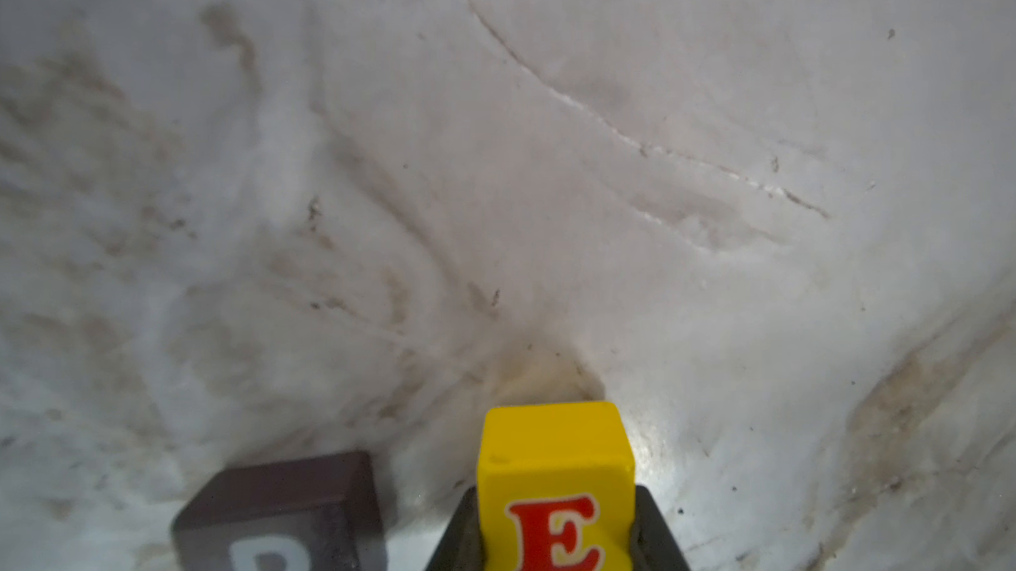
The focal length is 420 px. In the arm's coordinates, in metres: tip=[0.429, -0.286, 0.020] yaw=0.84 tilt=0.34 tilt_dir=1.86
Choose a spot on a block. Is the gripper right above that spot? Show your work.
Block: at (556, 456)
Spot straight below the gripper: (564, 508)
Offset right in the image ≈ -0.004 m
Offset up in the image ≈ 0.022 m
Image right, in the arm's axes = (cos(yaw), sin(yaw)) = (cos(0.84), sin(0.84)) = (0.667, 0.745)
Image up, in the arm's axes = (-sin(yaw), cos(yaw)) = (-0.745, 0.667)
Move = offset right × image right + offset up × image up = -0.004 × (0.667, 0.745) + 0.022 × (-0.745, 0.667) = (-0.019, 0.012) m
New position = tip + move = (0.429, -0.286) + (-0.019, 0.012) = (0.410, -0.274) m
Distance to move = √((-0.019)² + 0.012²) = 0.022 m
Lined up (within 0.02 m)? 0.022 ≥ 0.02, so no
